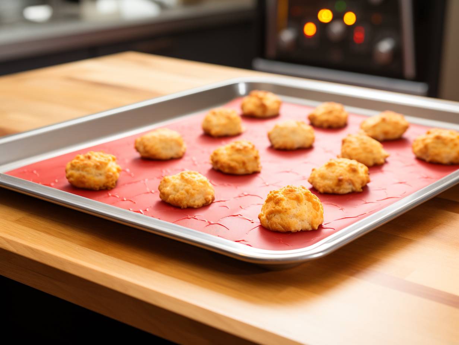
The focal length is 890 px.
The golden baked biscuit at (291, 210) is how far from the red silicone baking mat at (251, 188)? A rough figure will do. -> about 5 in
What's the z-distance of the red silicone baking mat from the camera? A rough figure will do. -> about 32 in
What's the distance to the golden baked biscuit at (291, 210) from the camera position? A rough figure will do. -> about 27 in
Determine whether point (379, 180) is located at a distance greater than 50 in from the camera. -> no
distance camera point (349, 196)
A rough figure will do. -> about 30 in
What's the range from the camera to point (279, 233)? A rough figure will do. -> about 27 in
How far away does point (277, 258) sit from the point where this was shot? A rough figure will do. -> about 25 in
Point (349, 196) from point (379, 180), distance? A rough figure will do. -> about 2 in
